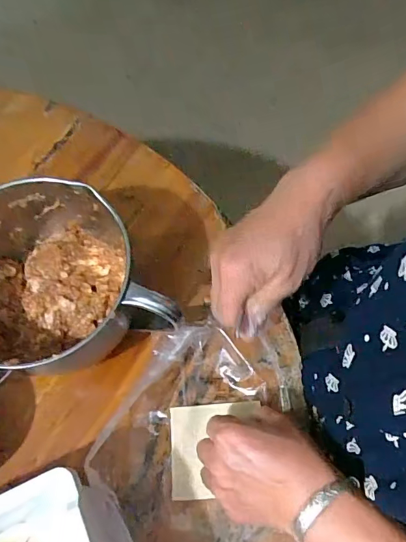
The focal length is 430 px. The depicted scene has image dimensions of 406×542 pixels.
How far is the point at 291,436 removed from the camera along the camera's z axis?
0.986ft

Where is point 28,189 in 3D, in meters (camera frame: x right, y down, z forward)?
(-0.150, -0.069, 0.390)

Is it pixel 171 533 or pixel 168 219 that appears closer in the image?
pixel 171 533

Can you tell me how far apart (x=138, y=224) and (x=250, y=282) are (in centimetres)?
20.9

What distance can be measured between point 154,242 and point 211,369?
152 mm

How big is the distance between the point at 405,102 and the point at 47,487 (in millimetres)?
385

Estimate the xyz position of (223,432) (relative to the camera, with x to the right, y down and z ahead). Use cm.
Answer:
(1.5, 11.9, 30.7)

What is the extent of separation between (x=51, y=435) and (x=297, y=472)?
0.764 feet

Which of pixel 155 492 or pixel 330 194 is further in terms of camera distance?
pixel 155 492

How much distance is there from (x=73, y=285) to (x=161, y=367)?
4.38 inches

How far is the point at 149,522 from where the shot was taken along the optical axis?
1.137ft

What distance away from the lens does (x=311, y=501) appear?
26.8 cm

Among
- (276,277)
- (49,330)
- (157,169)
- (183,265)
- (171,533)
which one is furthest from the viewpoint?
(157,169)

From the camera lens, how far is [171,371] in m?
0.409

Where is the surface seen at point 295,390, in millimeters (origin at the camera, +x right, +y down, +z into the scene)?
(86, 112, 389)

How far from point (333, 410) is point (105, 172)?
1.132ft

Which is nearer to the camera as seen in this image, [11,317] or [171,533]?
[171,533]

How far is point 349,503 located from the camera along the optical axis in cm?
26.0

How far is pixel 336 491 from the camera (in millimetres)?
267

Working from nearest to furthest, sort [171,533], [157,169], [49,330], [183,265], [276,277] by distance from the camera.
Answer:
1. [276,277]
2. [171,533]
3. [49,330]
4. [183,265]
5. [157,169]

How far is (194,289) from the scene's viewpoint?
1.456ft

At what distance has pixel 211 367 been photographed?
0.400 meters

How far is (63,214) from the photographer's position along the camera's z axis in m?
0.421
